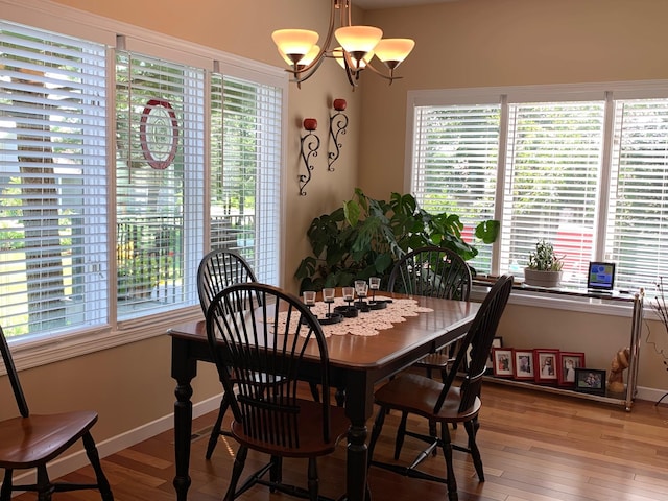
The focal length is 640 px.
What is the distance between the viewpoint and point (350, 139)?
17.2ft

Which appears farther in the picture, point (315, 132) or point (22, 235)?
point (315, 132)

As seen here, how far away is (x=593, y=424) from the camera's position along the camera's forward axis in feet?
12.7

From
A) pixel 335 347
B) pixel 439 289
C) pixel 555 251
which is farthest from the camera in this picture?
pixel 555 251

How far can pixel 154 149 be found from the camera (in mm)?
3402

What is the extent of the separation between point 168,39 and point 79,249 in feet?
3.97

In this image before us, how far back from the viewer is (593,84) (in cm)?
444

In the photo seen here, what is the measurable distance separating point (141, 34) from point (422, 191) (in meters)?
2.70

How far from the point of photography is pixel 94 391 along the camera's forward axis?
313 centimetres

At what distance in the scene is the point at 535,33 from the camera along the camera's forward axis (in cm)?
460

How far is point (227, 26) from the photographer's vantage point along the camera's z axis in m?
3.79

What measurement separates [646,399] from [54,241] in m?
3.85

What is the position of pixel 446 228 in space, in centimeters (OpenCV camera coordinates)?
(83, -17, 474)

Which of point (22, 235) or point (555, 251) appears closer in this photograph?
point (22, 235)

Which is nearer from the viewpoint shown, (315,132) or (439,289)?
(439,289)

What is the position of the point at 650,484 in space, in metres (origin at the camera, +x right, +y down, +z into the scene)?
(1.53, 1.13, 3.09)

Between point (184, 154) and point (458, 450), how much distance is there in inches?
85.4

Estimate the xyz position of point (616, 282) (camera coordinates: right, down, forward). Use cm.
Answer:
(199, 22, 450)

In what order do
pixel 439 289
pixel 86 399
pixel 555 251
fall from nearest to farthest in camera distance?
pixel 86 399 → pixel 439 289 → pixel 555 251

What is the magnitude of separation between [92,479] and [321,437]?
1.30m

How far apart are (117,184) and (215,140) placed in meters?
0.81

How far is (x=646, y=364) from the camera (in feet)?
14.3

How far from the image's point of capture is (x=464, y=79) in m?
4.90
